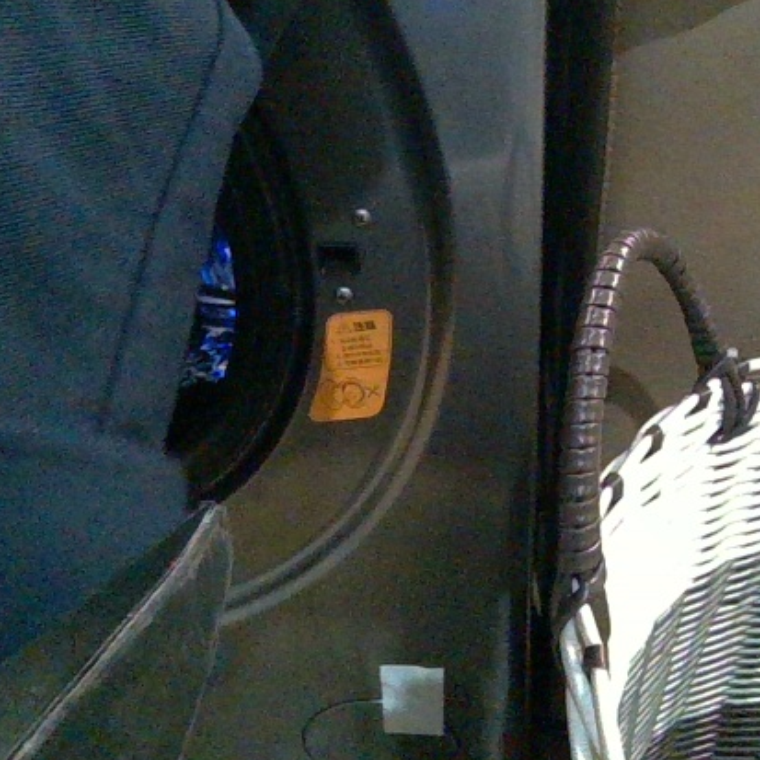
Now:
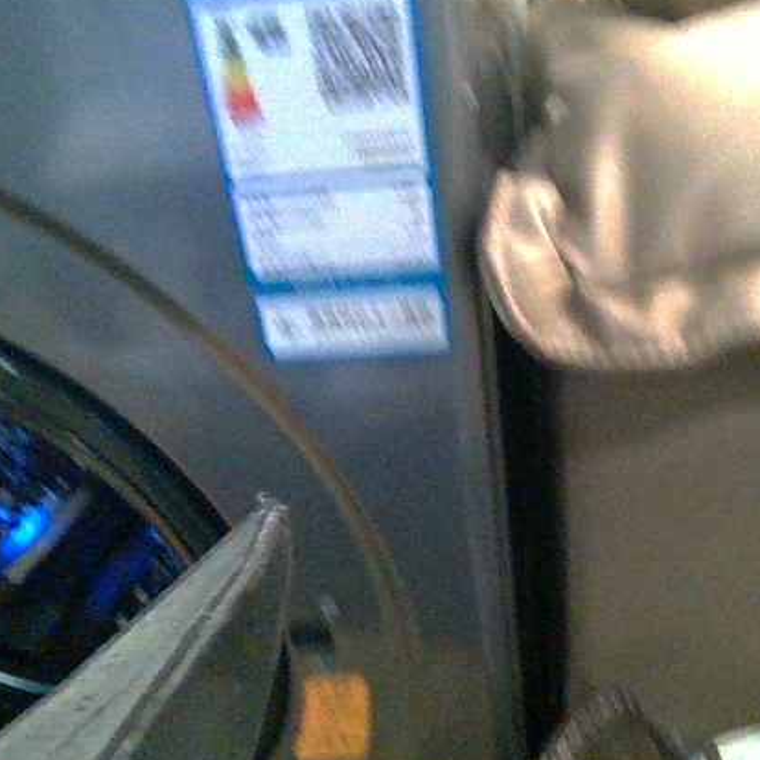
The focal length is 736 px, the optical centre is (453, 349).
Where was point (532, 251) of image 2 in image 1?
out of view
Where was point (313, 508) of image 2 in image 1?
[354, 88]
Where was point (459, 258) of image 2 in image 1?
out of view
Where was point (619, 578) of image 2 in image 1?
[651, 198]
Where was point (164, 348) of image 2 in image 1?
out of view
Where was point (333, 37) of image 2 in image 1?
out of view
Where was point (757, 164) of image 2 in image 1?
out of view
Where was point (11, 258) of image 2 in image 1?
out of view
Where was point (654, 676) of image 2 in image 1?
[675, 317]
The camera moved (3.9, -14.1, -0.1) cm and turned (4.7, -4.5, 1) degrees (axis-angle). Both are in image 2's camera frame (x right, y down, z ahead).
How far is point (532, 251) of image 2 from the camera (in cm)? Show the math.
In image 1: out of view, so can't triangulate
Depth by eye: about 23.3 cm
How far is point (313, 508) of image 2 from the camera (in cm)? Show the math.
In image 1: (354, 88)
Lens distortion: small
With the camera's turn undone = (354, 88) rotated by (-4.7, 4.5, -1) degrees = (410, 157)
Shift in y = 157 - 508 = -351 px
Pixels from centre = 157 - 349 = -192 px
Depth = (focal length * move down - pixels from centre * move ahead) / shift = (736 * (-14.1) - (-192) * (-0.1)) / (-351) = (-10377.6 - 19.2) / (-351) = -10396.8 / (-351) = 29.6 cm
